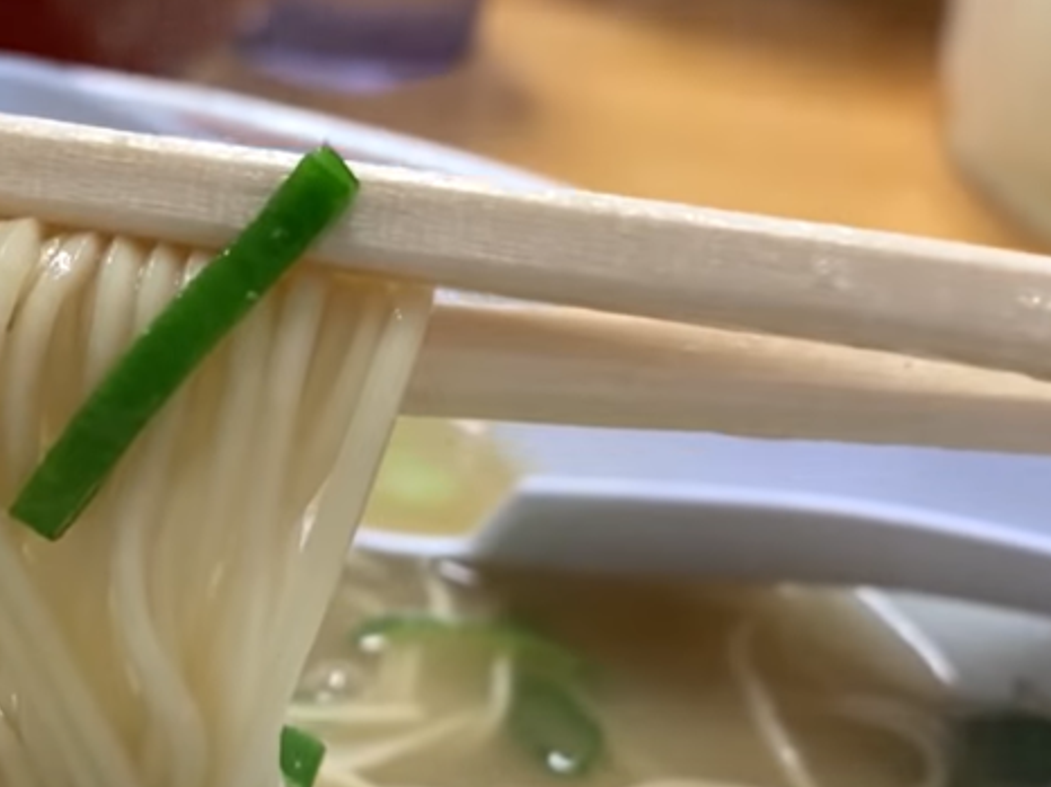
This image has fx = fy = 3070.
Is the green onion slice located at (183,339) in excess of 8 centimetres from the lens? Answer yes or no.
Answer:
yes
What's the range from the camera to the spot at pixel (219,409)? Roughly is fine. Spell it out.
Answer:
nineteen centimetres
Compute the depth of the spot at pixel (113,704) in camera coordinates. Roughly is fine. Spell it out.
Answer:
twenty centimetres
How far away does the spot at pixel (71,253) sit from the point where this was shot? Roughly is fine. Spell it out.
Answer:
nineteen centimetres
